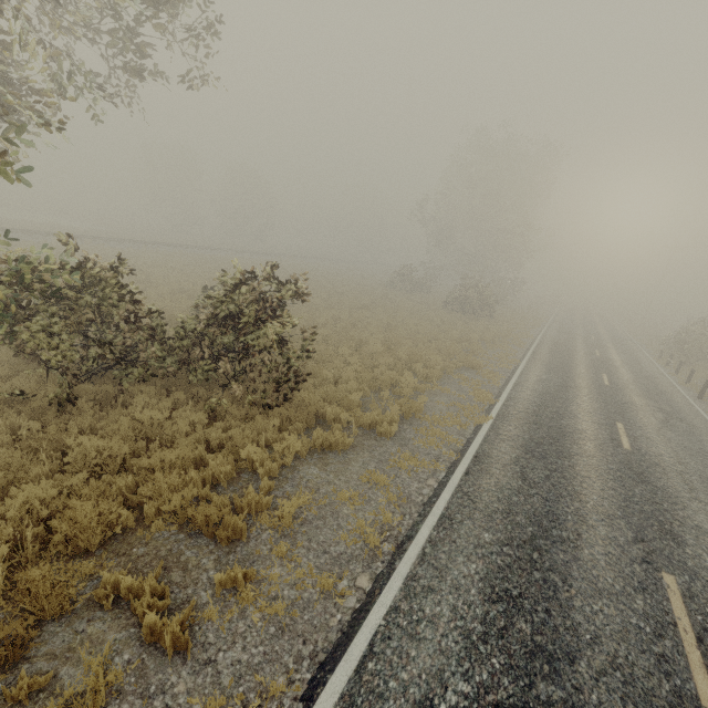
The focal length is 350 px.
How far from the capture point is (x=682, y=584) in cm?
574

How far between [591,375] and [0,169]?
2106cm

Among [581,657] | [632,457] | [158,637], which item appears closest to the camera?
[158,637]

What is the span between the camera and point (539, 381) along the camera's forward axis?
15.4 metres

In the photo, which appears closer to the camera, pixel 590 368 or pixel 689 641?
pixel 689 641

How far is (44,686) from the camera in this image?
3.48 m

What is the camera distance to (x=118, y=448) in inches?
267

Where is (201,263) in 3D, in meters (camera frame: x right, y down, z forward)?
(-13.31, -7.89, 30.97)

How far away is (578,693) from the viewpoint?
13.1 feet

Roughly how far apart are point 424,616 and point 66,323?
8.25 meters

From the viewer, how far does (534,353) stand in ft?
67.5

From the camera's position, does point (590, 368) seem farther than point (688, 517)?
Yes

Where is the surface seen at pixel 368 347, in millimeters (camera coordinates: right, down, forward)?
(642, -261, 15211)

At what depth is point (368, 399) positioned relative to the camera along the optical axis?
1118 cm

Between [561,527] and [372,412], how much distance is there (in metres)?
4.97

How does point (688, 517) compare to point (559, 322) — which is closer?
point (688, 517)

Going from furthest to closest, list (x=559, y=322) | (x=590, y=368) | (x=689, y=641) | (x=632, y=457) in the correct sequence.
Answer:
(x=559, y=322)
(x=590, y=368)
(x=632, y=457)
(x=689, y=641)

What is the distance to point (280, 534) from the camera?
5660 millimetres

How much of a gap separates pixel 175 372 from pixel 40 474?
3574 mm

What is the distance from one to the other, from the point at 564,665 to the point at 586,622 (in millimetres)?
871

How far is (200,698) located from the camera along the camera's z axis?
3.59 metres

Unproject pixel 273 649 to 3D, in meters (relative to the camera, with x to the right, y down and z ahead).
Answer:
(-0.93, 3.44, 4.12)

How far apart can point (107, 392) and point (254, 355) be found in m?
3.51
